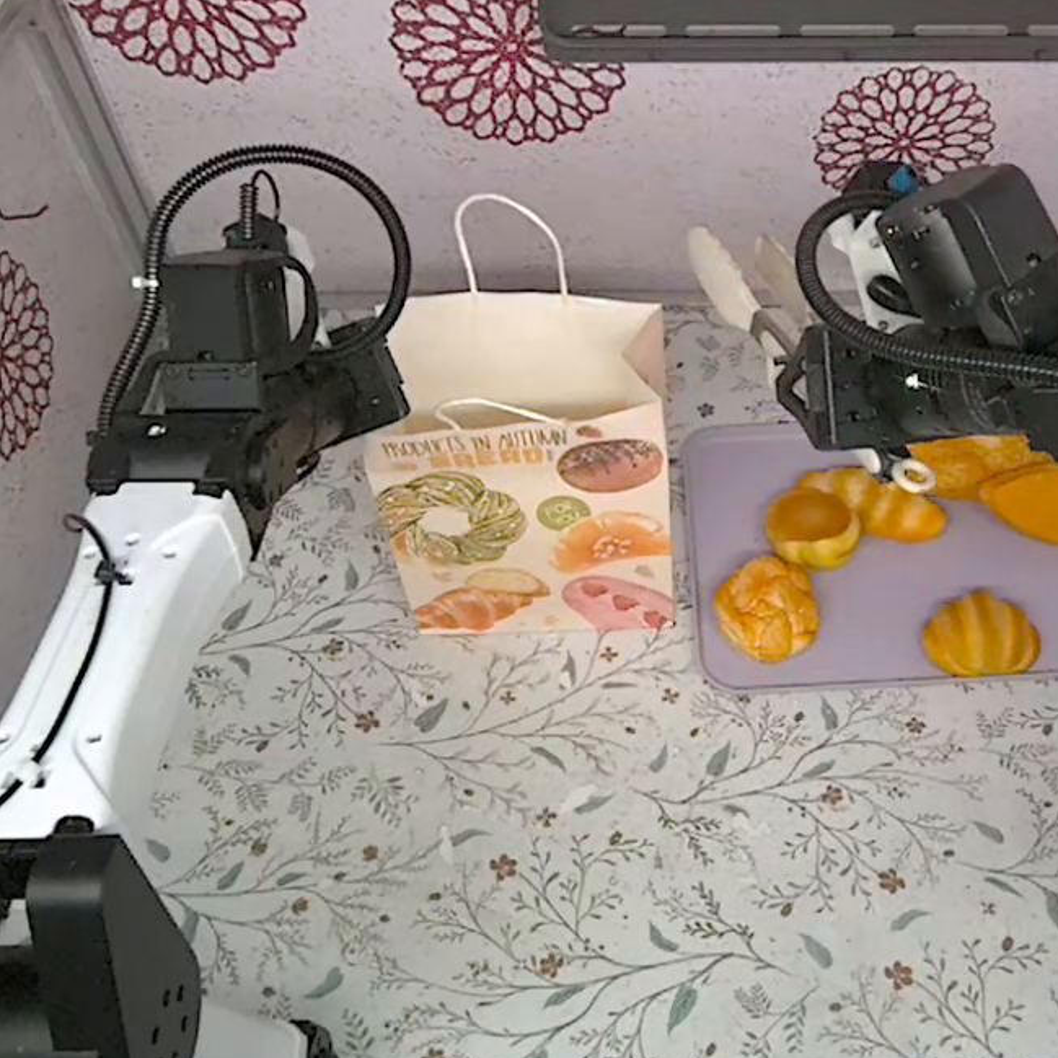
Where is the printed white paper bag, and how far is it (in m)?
(520, 486), 0.865 m
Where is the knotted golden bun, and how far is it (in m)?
(768, 608), 0.967 m
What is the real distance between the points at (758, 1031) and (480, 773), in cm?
27.4
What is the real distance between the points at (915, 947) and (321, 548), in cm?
57.9
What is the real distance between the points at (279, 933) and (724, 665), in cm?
37.4
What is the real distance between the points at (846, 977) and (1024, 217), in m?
0.568
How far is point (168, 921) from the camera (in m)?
0.462
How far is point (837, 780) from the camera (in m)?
0.920
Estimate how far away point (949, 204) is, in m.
0.507
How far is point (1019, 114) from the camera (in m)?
1.127
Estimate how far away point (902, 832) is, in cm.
89.5
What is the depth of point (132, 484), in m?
0.562
